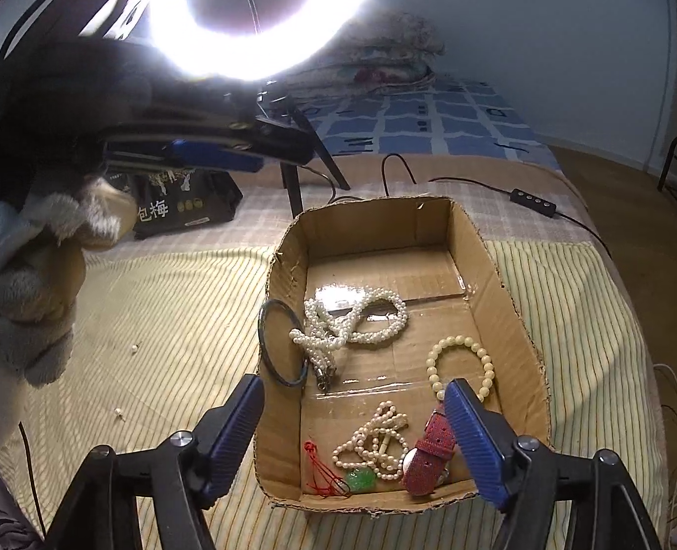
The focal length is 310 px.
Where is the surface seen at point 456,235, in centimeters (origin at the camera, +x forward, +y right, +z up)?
(29.1, 11.8, 4.1)

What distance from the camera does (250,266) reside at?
0.361 metres

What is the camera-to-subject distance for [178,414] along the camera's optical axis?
0.237m

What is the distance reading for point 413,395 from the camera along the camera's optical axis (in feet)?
0.708

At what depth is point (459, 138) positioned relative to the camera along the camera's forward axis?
601 millimetres

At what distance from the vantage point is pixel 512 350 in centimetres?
18.8

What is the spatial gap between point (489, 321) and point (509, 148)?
20.17 inches

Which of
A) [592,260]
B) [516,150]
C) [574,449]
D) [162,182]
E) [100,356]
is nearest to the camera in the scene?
[574,449]

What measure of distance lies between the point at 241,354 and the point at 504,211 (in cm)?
37.0

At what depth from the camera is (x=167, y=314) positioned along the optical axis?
33.4 centimetres

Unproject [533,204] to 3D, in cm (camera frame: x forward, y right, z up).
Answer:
(35.9, 27.0, 10.3)

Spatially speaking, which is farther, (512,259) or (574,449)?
(512,259)

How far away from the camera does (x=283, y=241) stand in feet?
0.917

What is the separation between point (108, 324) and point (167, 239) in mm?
178

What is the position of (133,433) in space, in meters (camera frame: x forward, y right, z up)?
(0.226, -0.210, -0.154)

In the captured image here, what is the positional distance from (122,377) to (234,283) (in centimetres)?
18.1

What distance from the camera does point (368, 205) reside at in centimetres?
30.5

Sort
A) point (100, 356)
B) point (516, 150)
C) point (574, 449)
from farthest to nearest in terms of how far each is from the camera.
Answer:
point (516, 150), point (100, 356), point (574, 449)

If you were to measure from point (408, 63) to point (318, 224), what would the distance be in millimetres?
906

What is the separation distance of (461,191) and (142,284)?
48.7cm

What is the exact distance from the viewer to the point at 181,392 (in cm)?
25.4

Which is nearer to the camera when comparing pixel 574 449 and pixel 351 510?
pixel 351 510

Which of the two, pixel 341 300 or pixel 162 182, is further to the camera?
pixel 162 182
